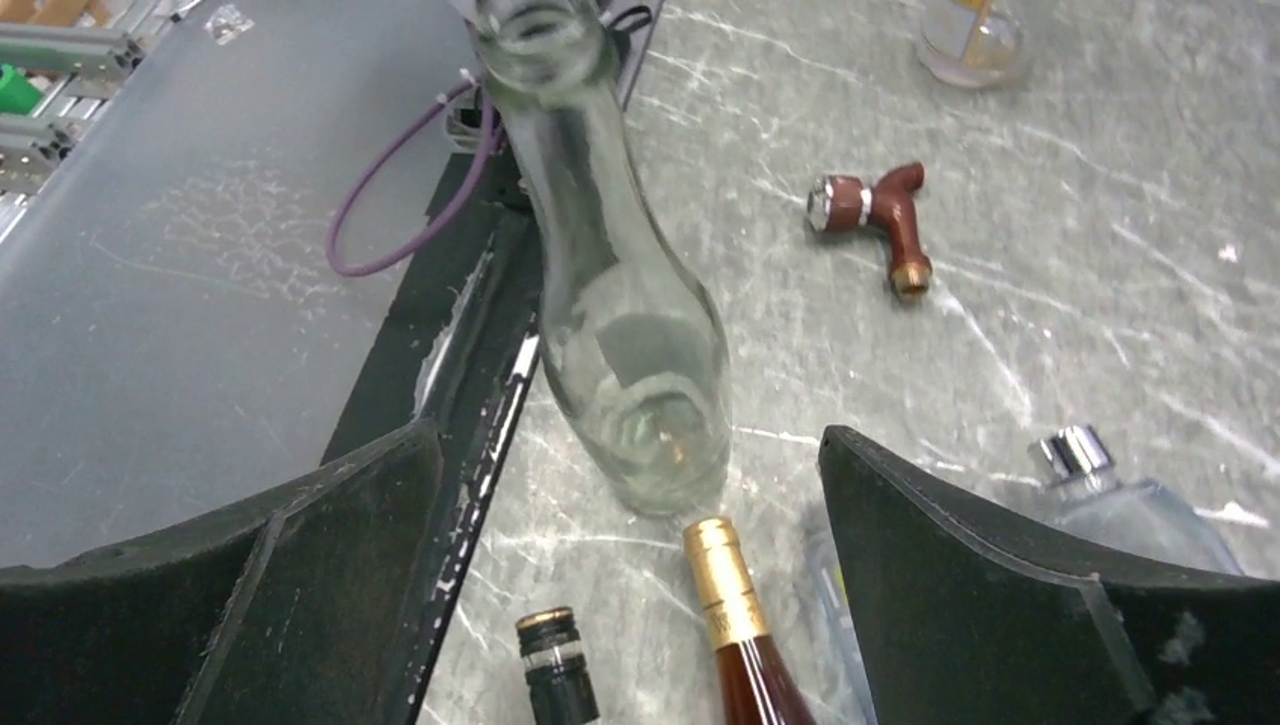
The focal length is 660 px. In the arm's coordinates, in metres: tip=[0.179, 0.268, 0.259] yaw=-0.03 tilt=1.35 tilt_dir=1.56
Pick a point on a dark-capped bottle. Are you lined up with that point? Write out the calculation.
Dark-capped bottle: at (562, 695)
Going straight down, the gripper lands at: (688, 594)
Gap right in the image ≈ -0.054 m
Gap up in the image ≈ -0.052 m
Image right, in the arm's axes = (cos(yaw), sin(yaw)) = (cos(-0.03), sin(-0.03)) = (1.000, -0.030)
Image up, in the arm's axes = (-sin(yaw), cos(yaw)) = (0.030, 1.000)
Move = gap right * image right + gap up * image up = -0.054 * (1.000, -0.030) + (-0.052) * (0.030, 1.000) = (-0.056, -0.050) m
Goal = tip + move = (0.179, 0.268) + (-0.056, -0.050) = (0.123, 0.218) m
Length of the move = sqrt((-0.056)^2 + (-0.050)^2) = 0.075 m
Lined up (within 0.02 m)? 0.075 >= 0.02, so no
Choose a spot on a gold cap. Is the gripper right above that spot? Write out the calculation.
Gold cap: at (713, 550)
Going straight down, the gripper lands at: (688, 594)
Gap right in the image ≈ 0.016 m
Gap up in the image ≈ 0.014 m
Image right, in the arm's axes = (cos(yaw), sin(yaw)) = (cos(-0.03), sin(-0.03)) = (1.000, -0.030)
Image up, in the arm's axes = (-sin(yaw), cos(yaw)) = (0.030, 1.000)
Move = gap right * image right + gap up * image up = 0.016 * (1.000, -0.030) + 0.014 * (0.030, 1.000) = (0.016, 0.014) m
Goal = tip + move = (0.179, 0.268) + (0.016, 0.014) = (0.195, 0.282) m
Length of the move = sqrt(0.016^2 + 0.014^2) = 0.021 m
Lined up (within 0.02 m)? 0.021 >= 0.02, so no
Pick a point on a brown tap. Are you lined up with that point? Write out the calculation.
Brown tap: at (850, 204)
Going straight down, the gripper lands at: (688, 594)
Gap right in the image ≈ 0.116 m
Gap up in the image ≈ 0.242 m
Image right, in the arm's axes = (cos(yaw), sin(yaw)) = (cos(-0.03), sin(-0.03)) = (1.000, -0.030)
Image up, in the arm's axes = (-sin(yaw), cos(yaw)) = (0.030, 1.000)
Move = gap right * image right + gap up * image up = 0.116 * (1.000, -0.030) + 0.242 * (0.030, 1.000) = (0.123, 0.239) m
Goal = tip + move = (0.179, 0.268) + (0.123, 0.239) = (0.302, 0.507) m
Length of the move = sqrt(0.123^2 + 0.239^2) = 0.269 m
Lined up (within 0.02 m)? 0.269 >= 0.02, so no
